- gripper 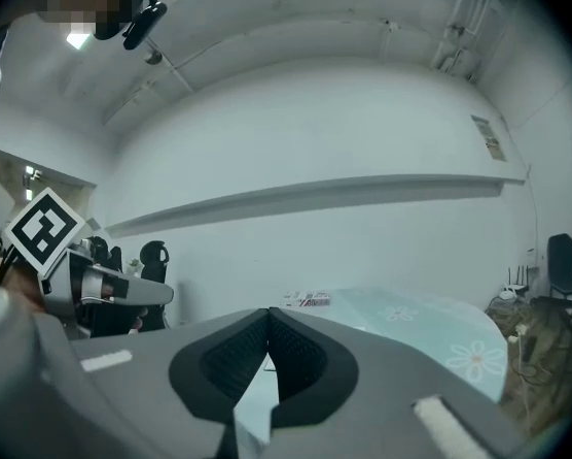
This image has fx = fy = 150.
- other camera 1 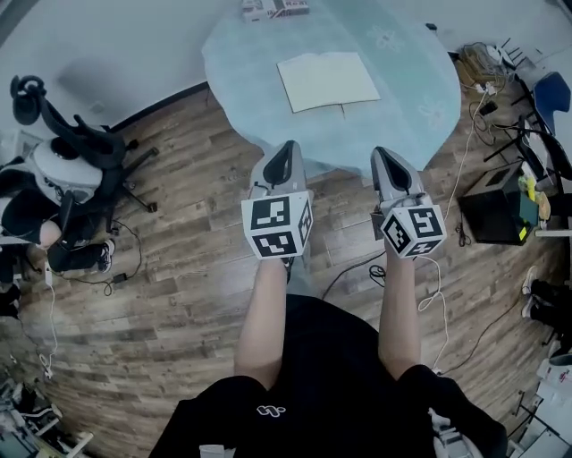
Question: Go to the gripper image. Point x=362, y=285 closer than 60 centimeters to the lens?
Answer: no

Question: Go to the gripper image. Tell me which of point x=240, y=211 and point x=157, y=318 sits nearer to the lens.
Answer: point x=157, y=318

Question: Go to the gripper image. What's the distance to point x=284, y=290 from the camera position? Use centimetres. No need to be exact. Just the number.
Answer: 110

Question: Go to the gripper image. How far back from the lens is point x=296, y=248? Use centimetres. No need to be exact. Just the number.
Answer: 114

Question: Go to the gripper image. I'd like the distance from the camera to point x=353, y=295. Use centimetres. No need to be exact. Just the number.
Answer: 84

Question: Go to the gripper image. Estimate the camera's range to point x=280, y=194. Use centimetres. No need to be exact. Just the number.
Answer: 119

